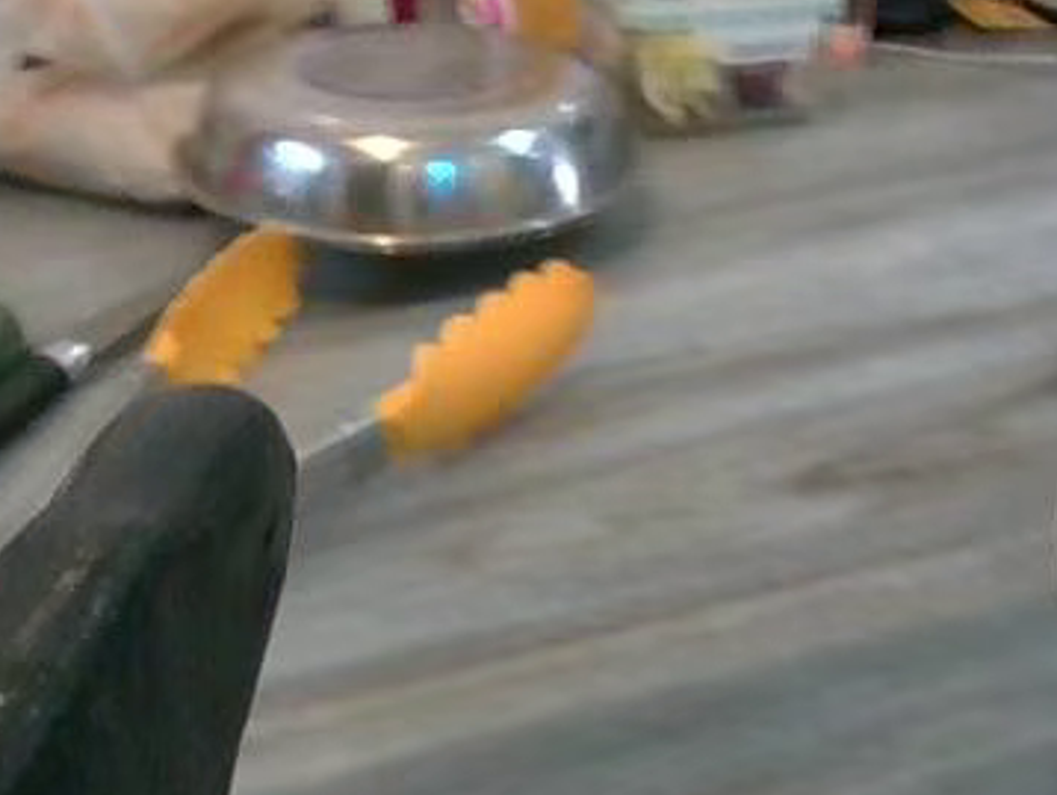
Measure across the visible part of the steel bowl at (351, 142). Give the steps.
Real span ≈ 16.5 cm
Endpoints: (181, 152), (626, 127)
Apparent span = √((626 − 181)² + (152 − 127)²) = 446 px
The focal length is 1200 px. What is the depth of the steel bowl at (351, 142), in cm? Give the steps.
Depth = focal length × real span / apparent span = 1200 × 16.5 / 446 = 44.4 cm
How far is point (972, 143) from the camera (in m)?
0.547
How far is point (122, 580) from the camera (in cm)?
6.9
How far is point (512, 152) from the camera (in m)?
0.413
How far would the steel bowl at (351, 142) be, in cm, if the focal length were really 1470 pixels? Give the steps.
Depth = focal length × real span / apparent span = 1470 × 16.5 / 446 = 54.4 cm
